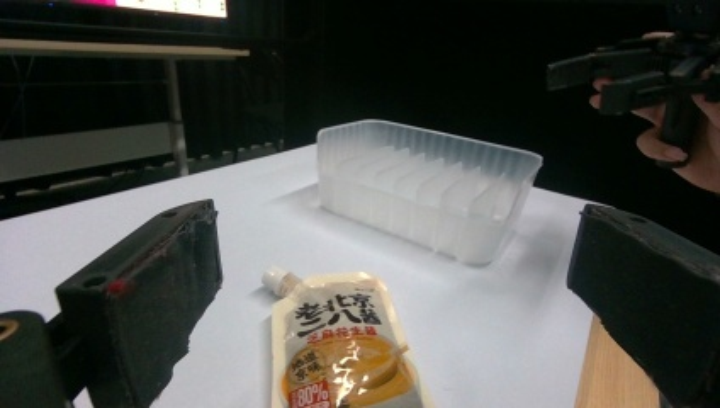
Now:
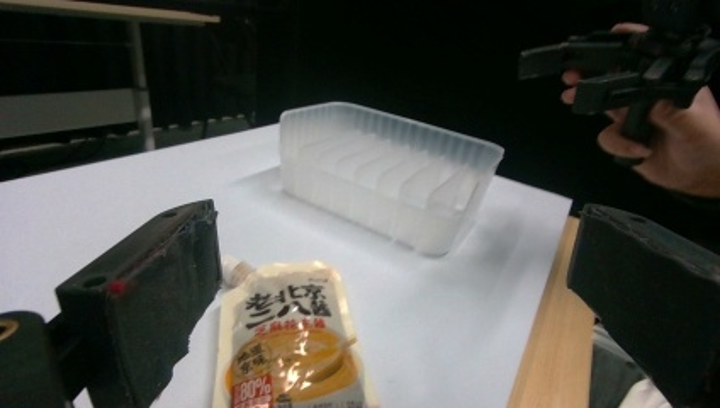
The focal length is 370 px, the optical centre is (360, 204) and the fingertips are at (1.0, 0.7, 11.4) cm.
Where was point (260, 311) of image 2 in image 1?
[310, 320]
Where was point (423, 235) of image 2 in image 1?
[465, 245]
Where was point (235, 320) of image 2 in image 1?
[286, 329]
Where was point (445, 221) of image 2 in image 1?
[486, 231]
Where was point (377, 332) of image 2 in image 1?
[428, 340]
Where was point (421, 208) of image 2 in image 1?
[462, 218]
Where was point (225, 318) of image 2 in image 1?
[276, 327]
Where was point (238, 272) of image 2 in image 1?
[286, 283]
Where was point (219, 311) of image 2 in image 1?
[271, 320]
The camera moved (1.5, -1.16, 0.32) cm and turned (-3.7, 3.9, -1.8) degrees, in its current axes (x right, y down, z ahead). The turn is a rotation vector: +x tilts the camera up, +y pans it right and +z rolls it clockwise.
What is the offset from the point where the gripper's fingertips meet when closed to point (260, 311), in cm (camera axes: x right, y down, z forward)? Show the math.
Match in image 1: (310, 320)
Lens distortion: small
Corrected for the turn = (310, 320) rotated by (3.7, -3.9, 1.8) degrees = (282, 293)
Parallax in x = 282 - 260 = 22 px
Pixels from centre = 282 - 360 = -78 px
Depth = (focal length * move right - pixels from centre * move ahead) / parallax = (370 * 1.5 - (-78) * 0.32) / 22 = (555 - (-24.96)) / 22 = 579.96 / 22 = 26.4 cm
Right of the camera = (x - centre x) * depth / focal length = (260 - 360) * 26.4 / 370 = -7.1 cm
Down from the camera = (y - centre y) * depth / focal length = (311 - 204) * 26.4 / 370 = 7.6 cm
From the fingertips = (right, down, depth) - fingertips = (-7.1, 7.6, 26.4) - (1.0, 0.7, 11.4) = (-8.1, 6.9, 15.0) cm
Is that point where the fingertips would close? no
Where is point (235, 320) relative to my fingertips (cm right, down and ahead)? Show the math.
Match in image 1: (286, 329)
Lens distortion: small
Corrected for the turn = (286, 329) rotated by (3.7, -3.9, 1.8) degrees = (258, 302)
Parallax in x = 258 - 235 = 23 px
Pixels from centre = 258 - 360 = -102 px
Depth = (focal length * move right - pixels from centre * move ahead) / parallax = (370 * 1.5 - (-102) * 0.32) / 23 = (555 - (-32.64)) / 23 = 587.64 / 23 = 25.5 cm
Right of the camera = (x - centre x) * depth / focal length = (235 - 360) * 25.5 / 370 = -8.6 cm
Down from the camera = (y - centre y) * depth / focal length = (320 - 204) * 25.5 / 370 = 8.0 cm
From the fingertips = (right, down, depth) - fingertips = (-8.6, 8.0, 25.5) - (1.0, 0.7, 11.4) = (-9.6, 7.3, 14.1) cm
Is that point where the fingertips would close? no
